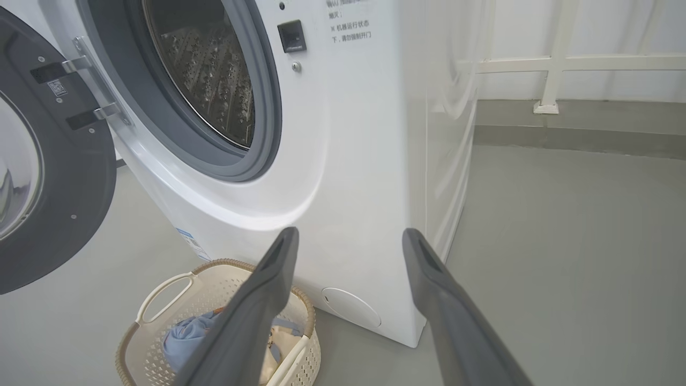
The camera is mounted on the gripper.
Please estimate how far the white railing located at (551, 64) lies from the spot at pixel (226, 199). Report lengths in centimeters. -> ~106.3 centimeters
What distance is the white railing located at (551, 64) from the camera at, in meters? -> ~0.827 meters
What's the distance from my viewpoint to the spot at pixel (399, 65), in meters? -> ~0.179 meters
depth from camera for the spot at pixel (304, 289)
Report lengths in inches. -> ~19.3 inches
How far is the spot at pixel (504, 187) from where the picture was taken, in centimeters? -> ~75.1 centimeters
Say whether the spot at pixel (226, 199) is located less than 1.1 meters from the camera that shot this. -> yes
